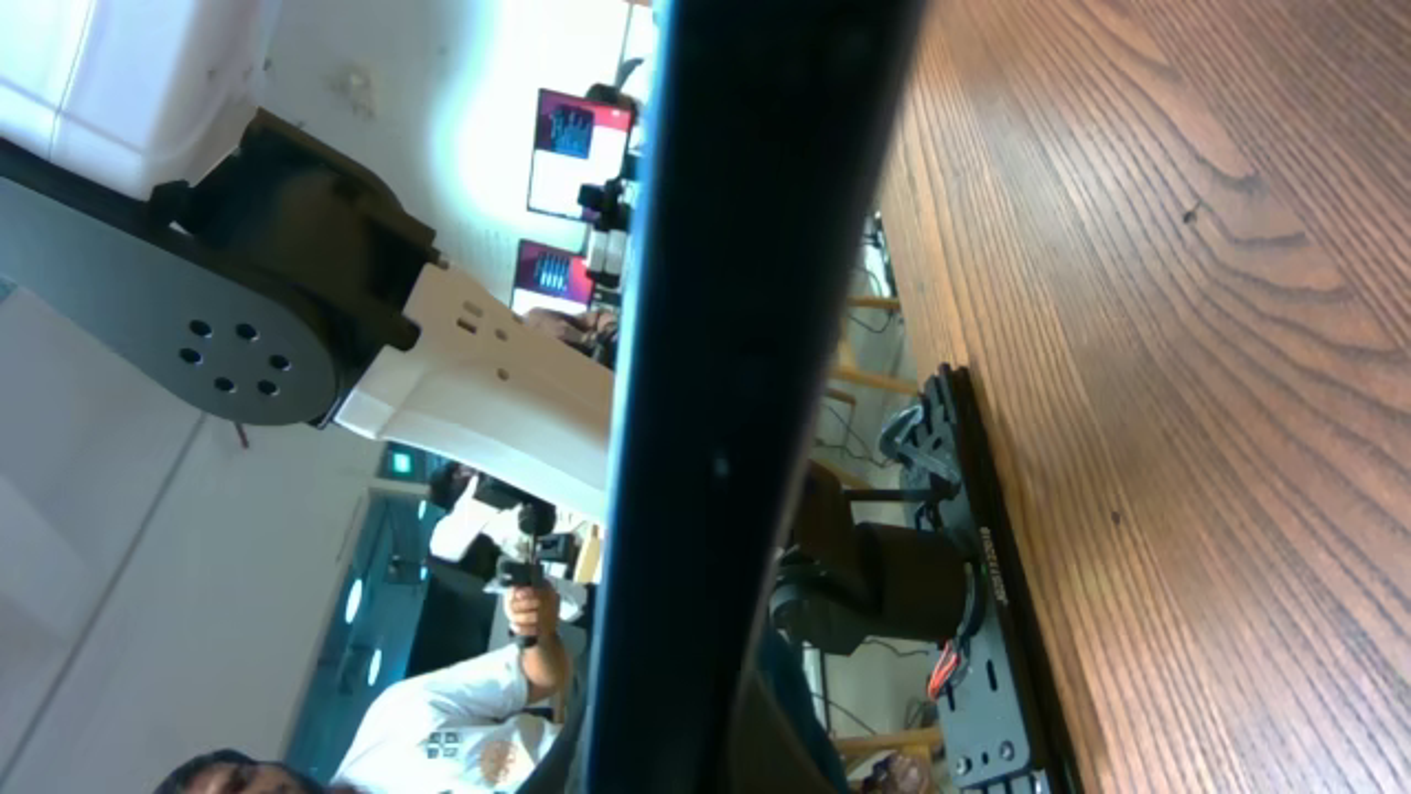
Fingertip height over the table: 24.5 centimetres.
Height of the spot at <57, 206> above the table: 41.2 centimetres.
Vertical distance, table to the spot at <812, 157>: 26.0 centimetres.
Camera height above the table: 26.9 centimetres.
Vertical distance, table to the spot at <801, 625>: 13.2 centimetres.
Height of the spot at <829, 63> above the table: 26.0 centimetres.
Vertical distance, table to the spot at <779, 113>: 26.2 centimetres.
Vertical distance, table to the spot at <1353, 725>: 0.0 centimetres.
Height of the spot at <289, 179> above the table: 37.2 centimetres.
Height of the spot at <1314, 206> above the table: 0.0 centimetres.
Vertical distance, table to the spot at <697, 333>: 26.3 centimetres.
